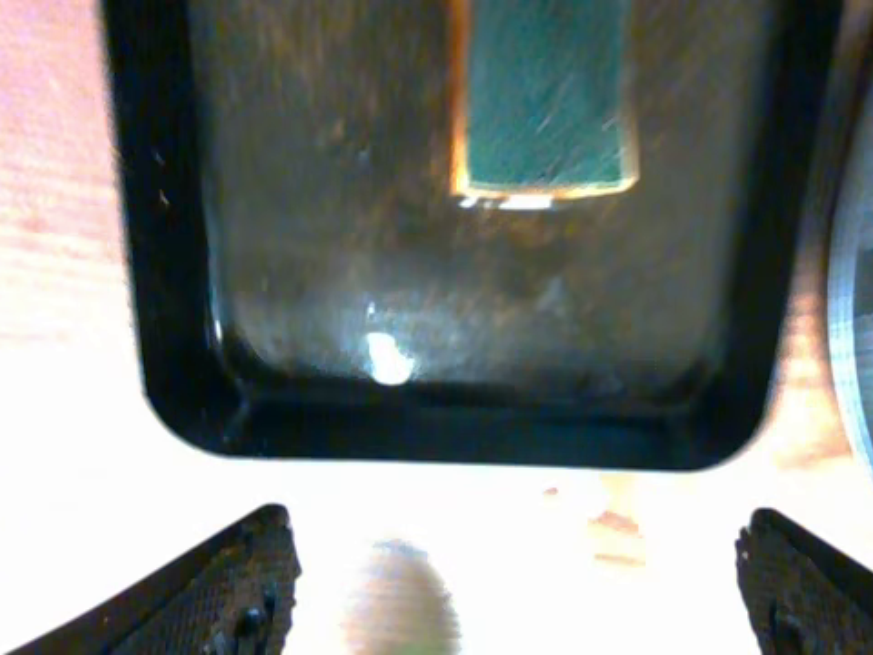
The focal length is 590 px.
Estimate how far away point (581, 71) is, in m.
0.160
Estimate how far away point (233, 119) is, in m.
0.179
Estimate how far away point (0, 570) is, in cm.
22.2
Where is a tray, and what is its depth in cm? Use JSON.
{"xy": [573, 319], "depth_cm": 20.8}
